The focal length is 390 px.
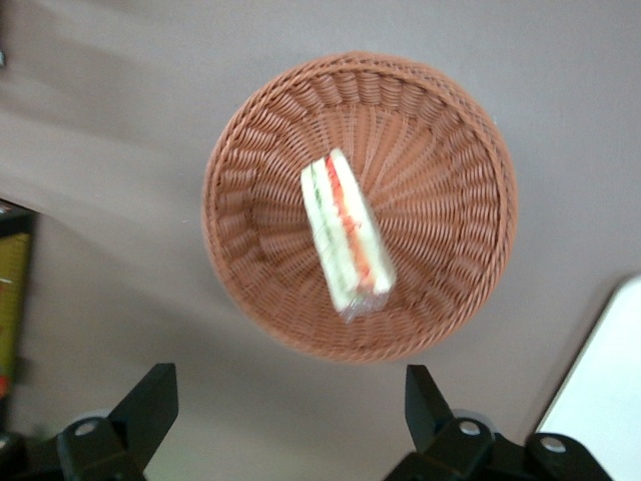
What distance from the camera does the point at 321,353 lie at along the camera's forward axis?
403 millimetres

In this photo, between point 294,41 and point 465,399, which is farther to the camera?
point 465,399

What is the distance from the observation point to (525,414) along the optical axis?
45.9cm

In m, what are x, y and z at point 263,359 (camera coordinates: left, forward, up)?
(0.072, 0.474, -0.139)

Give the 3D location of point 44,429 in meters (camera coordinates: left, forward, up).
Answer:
(0.386, 0.536, -0.254)

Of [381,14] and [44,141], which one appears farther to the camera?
[44,141]

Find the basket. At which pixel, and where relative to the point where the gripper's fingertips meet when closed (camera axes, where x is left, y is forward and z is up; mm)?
(441,140), offset (-127, 213, 154)

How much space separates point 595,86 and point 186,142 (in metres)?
0.405

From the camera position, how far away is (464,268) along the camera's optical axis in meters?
0.389

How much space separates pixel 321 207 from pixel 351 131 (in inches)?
3.65

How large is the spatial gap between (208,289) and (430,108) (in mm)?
308

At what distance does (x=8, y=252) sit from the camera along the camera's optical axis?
422mm

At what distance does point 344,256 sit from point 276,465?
14.00 inches

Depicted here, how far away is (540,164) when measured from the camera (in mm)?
385

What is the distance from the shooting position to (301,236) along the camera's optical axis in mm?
414

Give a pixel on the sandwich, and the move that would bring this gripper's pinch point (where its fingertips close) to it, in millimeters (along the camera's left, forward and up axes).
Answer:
[345, 234], offset (-30, 161, 61)

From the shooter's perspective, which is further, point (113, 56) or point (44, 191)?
point (44, 191)

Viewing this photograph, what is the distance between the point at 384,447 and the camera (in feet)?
1.611

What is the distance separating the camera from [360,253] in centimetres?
31.5
